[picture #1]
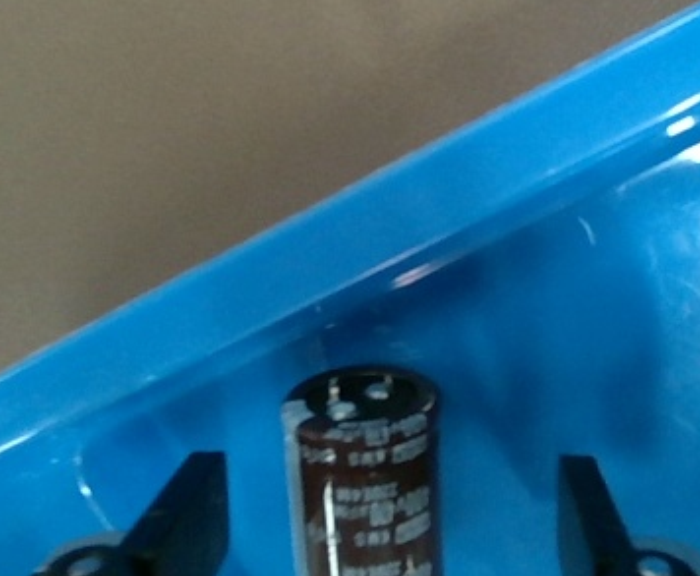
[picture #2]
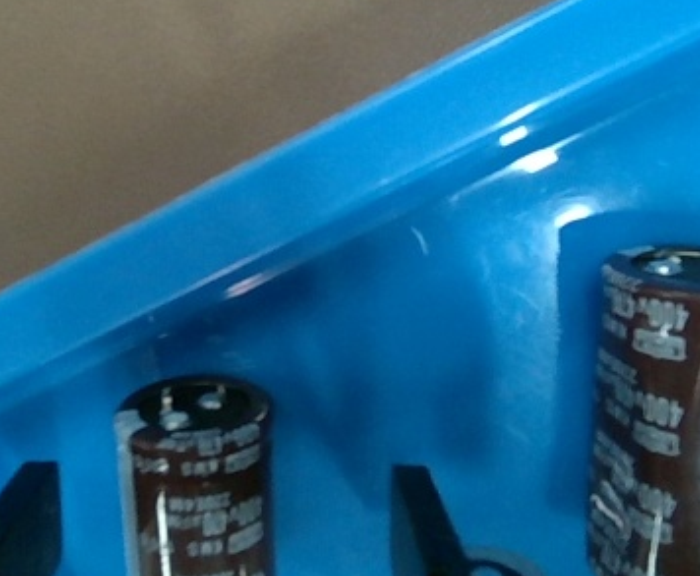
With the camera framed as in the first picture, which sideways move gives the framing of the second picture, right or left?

right

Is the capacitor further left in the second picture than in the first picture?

yes

